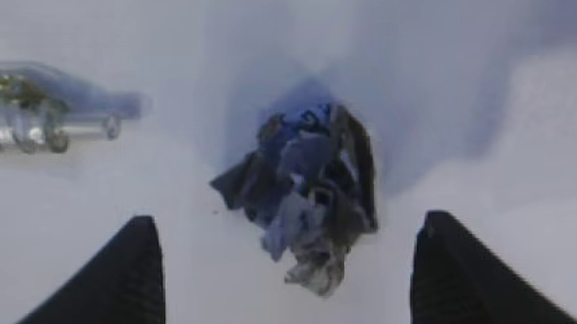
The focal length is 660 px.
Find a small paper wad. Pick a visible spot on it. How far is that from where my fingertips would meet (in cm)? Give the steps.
Where the fingertips would meet: pixel (282, 232), depth: about 12.1 cm
Small paper wad: pixel (303, 192), depth: about 12.0 cm
Forward = object depth - fingertip depth = 12.0 - 12.1 = -0.1 cm
Right of the fingertips: about 0.4 cm
Down from the fingertips: about -0.7 cm
Total distance = sqrt(forward^2 + right^2 + down^2) = sqrt((-0.1)^2 + 0.4^2 + (-0.7)^2) = 0.8 cm
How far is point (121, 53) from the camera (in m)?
0.133
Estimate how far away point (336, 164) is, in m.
0.123
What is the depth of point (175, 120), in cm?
13.7
